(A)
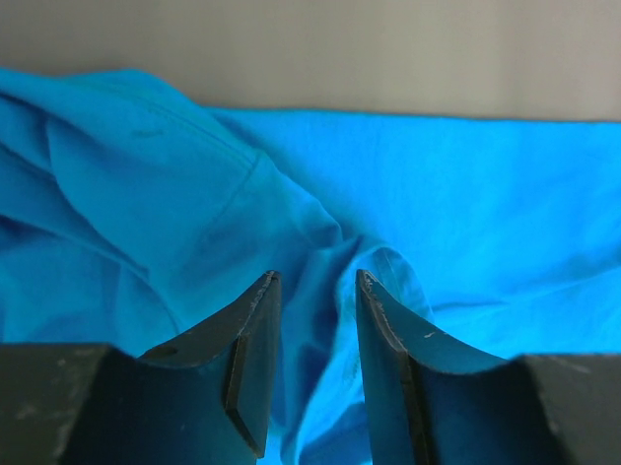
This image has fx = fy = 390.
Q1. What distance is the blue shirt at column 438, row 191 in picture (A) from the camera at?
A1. Somewhere near 20.9 centimetres.

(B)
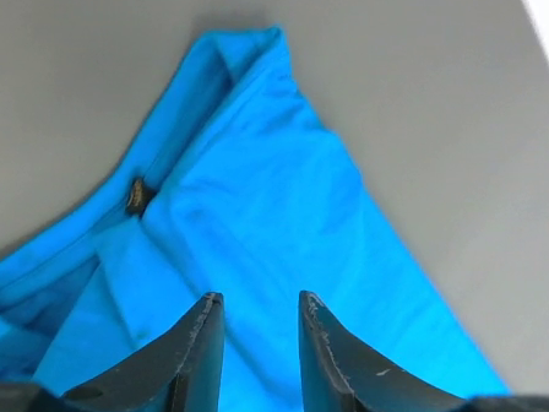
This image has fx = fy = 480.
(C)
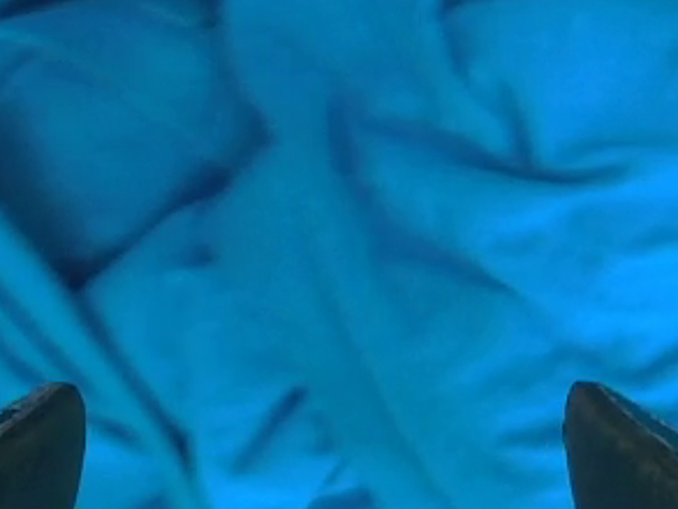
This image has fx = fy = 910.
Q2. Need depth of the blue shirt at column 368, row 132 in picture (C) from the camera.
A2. Roughly 17.2 centimetres from the viewpoint.

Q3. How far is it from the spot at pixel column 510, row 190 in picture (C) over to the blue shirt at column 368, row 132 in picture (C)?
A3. I get 2.9 centimetres.

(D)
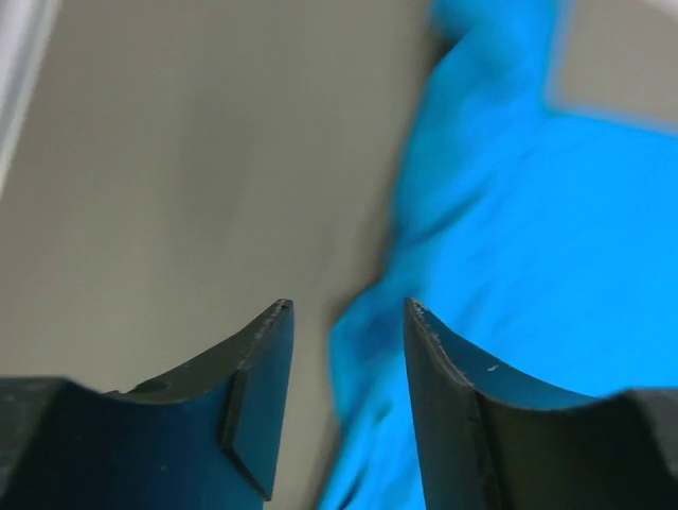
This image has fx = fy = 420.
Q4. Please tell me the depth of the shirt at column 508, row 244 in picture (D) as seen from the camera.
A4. Estimated at 30.2 centimetres.

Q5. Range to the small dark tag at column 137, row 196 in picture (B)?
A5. Looks like 22.2 centimetres.

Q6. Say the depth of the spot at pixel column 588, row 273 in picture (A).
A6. Roughly 29.2 centimetres.

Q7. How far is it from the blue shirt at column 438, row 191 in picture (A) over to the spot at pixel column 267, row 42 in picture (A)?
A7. They're about 11.6 centimetres apart.

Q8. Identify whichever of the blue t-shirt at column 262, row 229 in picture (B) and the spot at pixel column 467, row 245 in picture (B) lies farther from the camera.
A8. The spot at pixel column 467, row 245 in picture (B) is further.

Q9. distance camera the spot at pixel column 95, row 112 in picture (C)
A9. The camera is 18.8 centimetres from the spot at pixel column 95, row 112 in picture (C).

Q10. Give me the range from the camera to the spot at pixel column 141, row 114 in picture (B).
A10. Looks like 22.5 centimetres.

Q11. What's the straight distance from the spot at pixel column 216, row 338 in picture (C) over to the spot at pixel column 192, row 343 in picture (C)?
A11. Roughly 0.6 centimetres in a straight line.

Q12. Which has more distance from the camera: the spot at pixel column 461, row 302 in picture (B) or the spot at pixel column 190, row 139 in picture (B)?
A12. The spot at pixel column 461, row 302 in picture (B) is the more distant one.

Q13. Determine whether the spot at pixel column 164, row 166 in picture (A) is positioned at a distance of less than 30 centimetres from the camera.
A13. yes

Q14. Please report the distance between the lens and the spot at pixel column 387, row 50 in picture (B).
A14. I'd estimate 27.9 centimetres.

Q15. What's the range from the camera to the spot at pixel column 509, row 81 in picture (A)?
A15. About 21.8 centimetres.

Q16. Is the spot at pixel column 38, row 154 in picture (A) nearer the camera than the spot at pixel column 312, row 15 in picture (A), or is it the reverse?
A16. It looks like the spot at pixel column 38, row 154 in picture (A) is nearer.

